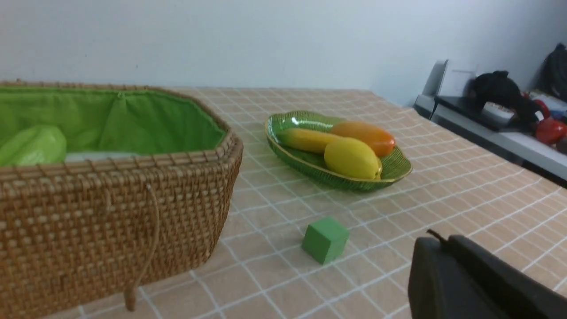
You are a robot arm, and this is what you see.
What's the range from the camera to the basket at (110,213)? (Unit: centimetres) Approx. 29.2 cm.
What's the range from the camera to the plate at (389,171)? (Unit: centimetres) Approx. 65.9 cm.
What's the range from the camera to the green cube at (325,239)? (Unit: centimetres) Approx. 44.7 cm.
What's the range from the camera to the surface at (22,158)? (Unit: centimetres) Approx. 35.0 cm.
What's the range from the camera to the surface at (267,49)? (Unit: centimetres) Approx. 92.2 cm.
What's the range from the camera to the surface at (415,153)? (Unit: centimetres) Approx. 86.2 cm.
